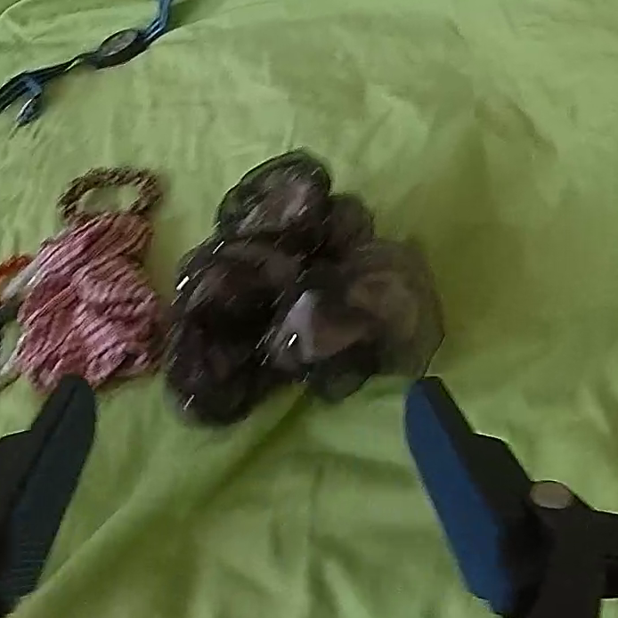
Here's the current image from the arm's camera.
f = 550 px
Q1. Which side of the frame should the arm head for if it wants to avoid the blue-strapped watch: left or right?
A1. right

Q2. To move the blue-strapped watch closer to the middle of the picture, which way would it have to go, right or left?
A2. right

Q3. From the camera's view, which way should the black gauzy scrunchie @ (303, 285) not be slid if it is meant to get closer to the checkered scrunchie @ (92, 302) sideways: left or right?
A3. right

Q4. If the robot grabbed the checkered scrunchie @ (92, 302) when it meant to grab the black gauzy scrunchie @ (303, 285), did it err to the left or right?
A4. left

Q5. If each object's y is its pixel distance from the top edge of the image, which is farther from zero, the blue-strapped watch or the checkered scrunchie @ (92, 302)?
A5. the checkered scrunchie

